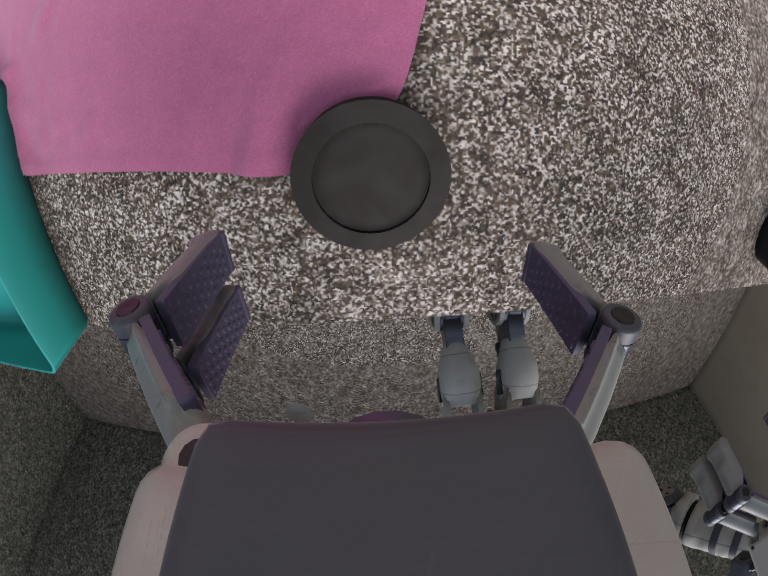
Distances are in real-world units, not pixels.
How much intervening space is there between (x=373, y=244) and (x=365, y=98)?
10.5cm

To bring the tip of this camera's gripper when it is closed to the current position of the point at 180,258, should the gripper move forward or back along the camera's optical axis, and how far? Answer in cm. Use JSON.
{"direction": "back", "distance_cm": 3.1}

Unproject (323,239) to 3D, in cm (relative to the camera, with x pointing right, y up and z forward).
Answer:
(-5.1, 4.0, 27.5)

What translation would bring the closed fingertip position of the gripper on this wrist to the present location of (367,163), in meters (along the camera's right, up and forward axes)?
(-0.010, 0.074, 0.078)

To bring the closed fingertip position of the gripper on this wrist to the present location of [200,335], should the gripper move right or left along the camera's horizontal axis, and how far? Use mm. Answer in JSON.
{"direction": "left", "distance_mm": 64}

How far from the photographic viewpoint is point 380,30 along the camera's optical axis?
0.181 meters

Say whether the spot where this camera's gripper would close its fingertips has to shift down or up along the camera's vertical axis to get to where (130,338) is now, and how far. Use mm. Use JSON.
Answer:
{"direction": "down", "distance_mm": 22}

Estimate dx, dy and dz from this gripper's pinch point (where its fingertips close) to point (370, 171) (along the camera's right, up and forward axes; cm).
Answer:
(-0.8, 6.9, 8.2)

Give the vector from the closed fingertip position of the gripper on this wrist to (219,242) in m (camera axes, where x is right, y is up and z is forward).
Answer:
(-0.061, 0.009, -0.017)

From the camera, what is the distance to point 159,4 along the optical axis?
0.483ft

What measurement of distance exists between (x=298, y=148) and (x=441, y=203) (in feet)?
0.345

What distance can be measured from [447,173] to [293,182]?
0.342 feet

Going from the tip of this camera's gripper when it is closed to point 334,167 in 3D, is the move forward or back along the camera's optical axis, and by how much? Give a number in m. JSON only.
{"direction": "forward", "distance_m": 0.078}

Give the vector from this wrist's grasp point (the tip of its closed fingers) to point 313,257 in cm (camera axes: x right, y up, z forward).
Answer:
(-6.0, 1.8, 15.1)

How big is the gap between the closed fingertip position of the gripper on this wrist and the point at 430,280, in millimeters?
174

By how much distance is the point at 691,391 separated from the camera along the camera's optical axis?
1883mm

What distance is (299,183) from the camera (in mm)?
213

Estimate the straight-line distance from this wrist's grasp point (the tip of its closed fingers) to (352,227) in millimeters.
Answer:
115

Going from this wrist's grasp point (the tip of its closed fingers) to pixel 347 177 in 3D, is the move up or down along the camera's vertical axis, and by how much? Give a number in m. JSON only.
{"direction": "up", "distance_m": 0.066}

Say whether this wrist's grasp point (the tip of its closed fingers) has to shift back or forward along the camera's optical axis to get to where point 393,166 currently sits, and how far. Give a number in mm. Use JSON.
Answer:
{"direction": "forward", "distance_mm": 81}
